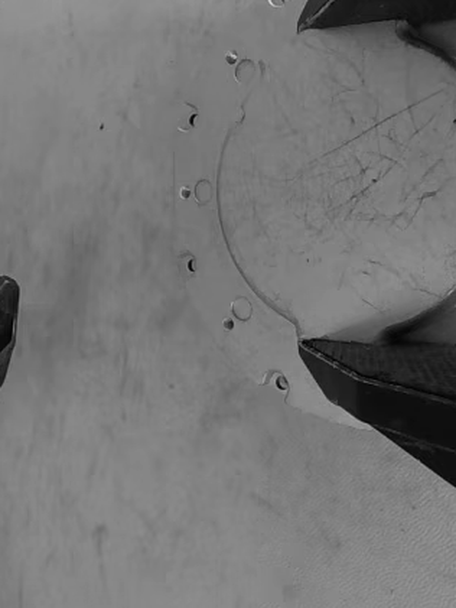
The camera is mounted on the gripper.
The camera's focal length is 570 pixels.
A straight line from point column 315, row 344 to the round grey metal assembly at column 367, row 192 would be 28 mm long.
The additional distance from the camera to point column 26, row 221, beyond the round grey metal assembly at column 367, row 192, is 89 mm.
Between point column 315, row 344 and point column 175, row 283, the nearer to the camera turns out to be point column 315, row 344.
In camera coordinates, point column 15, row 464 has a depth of 190 mm.
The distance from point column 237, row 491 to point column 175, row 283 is 53 mm.
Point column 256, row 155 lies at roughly 106 mm from the camera.
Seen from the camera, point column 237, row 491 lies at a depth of 139 mm.
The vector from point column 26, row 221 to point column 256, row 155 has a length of 104 mm.
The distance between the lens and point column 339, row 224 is 98 mm.
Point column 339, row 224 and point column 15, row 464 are 144 mm apart.
